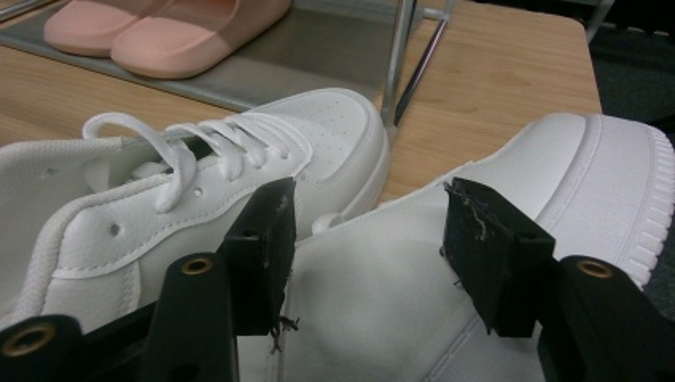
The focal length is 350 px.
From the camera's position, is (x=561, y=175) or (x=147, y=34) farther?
(x=147, y=34)

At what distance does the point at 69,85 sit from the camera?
12.47 inches

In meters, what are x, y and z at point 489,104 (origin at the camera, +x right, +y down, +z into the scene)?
(0.139, -0.079, 0.313)

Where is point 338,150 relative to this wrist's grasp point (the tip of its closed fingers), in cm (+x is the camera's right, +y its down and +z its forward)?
(-0.8, -2.8, 7.4)

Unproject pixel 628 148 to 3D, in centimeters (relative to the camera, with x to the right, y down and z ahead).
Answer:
(10.6, -1.5, 12.5)

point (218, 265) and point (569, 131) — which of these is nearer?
point (218, 265)

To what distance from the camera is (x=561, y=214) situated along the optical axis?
0.094 meters

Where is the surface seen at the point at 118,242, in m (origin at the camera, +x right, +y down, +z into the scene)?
(-0.068, 0.016, 0.108)

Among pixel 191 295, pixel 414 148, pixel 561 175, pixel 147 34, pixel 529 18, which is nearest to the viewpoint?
pixel 191 295

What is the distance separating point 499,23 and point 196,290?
48.5cm

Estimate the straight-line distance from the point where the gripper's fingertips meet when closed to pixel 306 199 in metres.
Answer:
0.061

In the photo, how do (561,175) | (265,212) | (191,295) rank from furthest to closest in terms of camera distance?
(561,175) > (265,212) > (191,295)

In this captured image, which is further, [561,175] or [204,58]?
[204,58]

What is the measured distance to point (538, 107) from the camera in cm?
31.3

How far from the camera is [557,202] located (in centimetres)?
10.0

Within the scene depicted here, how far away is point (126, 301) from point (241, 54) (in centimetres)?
30.3

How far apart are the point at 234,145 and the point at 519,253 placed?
0.137 m

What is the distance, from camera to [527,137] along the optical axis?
139 mm

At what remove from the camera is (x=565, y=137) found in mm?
135

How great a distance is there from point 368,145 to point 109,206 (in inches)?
5.04

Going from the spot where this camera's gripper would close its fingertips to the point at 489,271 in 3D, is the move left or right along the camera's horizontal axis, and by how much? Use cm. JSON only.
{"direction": "right", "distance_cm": 2.6}

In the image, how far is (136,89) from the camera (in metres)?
0.315

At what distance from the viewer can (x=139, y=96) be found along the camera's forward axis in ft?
1.013

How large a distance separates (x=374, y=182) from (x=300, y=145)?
0.051 m

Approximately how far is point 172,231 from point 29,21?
0.440 meters

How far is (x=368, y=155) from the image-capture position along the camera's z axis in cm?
19.6

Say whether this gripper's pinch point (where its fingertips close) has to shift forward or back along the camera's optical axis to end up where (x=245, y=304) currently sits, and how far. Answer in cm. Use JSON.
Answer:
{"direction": "back", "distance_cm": 3.7}
